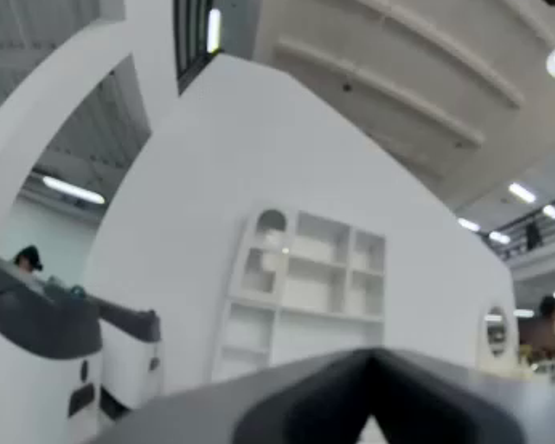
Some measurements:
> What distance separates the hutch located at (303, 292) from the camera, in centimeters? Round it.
163 centimeters.
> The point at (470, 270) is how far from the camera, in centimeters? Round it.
187 centimeters.
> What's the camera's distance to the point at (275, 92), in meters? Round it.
2.41 meters.
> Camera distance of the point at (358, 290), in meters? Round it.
1.67 meters.
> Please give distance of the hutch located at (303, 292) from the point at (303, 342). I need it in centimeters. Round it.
33 centimeters.
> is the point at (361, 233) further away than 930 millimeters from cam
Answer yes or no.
Yes.
